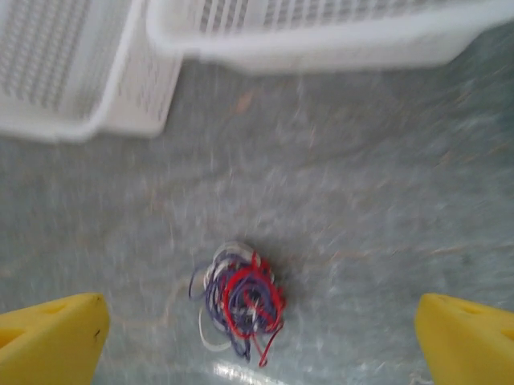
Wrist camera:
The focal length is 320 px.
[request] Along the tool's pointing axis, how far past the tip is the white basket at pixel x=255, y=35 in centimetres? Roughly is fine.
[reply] 16 centimeters
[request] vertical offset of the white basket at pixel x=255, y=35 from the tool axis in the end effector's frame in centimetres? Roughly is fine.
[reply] Up: 7 centimeters
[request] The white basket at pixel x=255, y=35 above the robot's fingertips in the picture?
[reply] Yes
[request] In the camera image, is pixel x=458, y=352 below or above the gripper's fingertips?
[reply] Below
